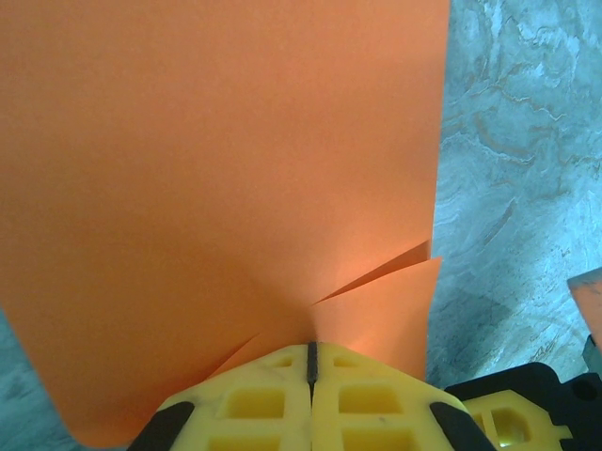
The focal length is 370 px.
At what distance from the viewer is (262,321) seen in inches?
3.30

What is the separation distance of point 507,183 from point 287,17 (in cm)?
10.9

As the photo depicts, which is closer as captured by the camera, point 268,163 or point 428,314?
point 268,163

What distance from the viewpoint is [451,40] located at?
97 mm

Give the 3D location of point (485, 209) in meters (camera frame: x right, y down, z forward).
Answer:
(0.065, -0.006, 0.133)

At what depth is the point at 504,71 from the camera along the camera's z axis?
117mm

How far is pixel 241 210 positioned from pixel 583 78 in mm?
167

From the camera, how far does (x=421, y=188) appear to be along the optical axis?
10.6cm

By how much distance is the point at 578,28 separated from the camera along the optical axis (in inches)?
5.54

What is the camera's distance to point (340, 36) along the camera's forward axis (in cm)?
7.6

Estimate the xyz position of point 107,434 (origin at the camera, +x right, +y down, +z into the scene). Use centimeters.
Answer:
(-3.7, 3.9, 6.8)

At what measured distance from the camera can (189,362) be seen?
75mm

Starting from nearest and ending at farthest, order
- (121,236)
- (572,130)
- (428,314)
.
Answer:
(121,236) < (428,314) < (572,130)

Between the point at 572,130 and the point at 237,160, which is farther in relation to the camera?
the point at 572,130

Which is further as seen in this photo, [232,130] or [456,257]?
[456,257]

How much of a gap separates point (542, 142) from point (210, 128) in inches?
5.53

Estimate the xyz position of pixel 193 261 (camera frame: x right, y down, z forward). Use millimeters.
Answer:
(-21, 7, 69)

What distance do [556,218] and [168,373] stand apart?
7.34 inches

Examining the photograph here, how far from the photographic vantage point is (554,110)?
5.78 inches

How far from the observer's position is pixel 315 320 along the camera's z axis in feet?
0.309

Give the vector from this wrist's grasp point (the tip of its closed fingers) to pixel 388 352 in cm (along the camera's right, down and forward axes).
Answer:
(2.6, 0.6, 2.6)

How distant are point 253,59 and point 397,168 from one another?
0.158ft

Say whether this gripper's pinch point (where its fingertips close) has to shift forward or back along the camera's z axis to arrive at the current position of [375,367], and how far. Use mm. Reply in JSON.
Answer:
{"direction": "back", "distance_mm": 19}

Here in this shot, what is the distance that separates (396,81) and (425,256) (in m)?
0.055

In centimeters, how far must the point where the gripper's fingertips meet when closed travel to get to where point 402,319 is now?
3.9

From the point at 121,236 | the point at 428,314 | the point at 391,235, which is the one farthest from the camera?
the point at 428,314

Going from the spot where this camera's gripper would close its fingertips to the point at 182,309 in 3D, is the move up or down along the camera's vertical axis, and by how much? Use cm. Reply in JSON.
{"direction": "up", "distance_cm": 1.9}
